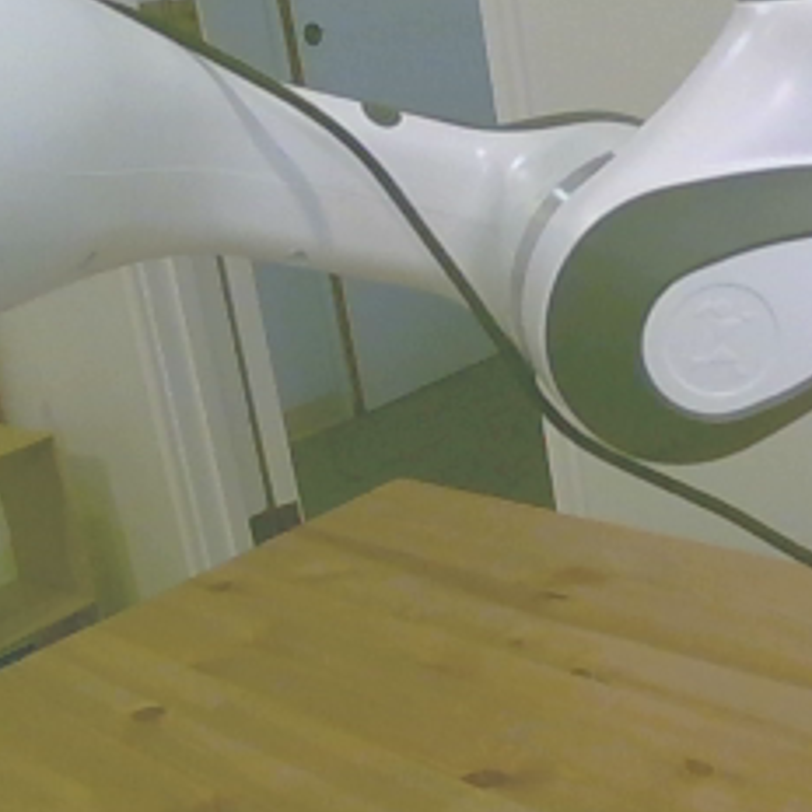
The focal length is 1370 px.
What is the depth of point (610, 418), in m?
0.40
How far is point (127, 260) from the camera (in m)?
0.43
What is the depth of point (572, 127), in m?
0.50
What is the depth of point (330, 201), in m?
0.47
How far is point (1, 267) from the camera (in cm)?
36.2
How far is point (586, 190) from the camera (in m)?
0.41
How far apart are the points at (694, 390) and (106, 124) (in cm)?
17.9
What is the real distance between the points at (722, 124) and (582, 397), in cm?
9.0
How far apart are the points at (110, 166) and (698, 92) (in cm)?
17.1
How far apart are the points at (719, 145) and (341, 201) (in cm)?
14.6
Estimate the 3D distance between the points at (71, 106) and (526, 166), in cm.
16.8
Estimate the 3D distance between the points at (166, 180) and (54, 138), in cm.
6.7
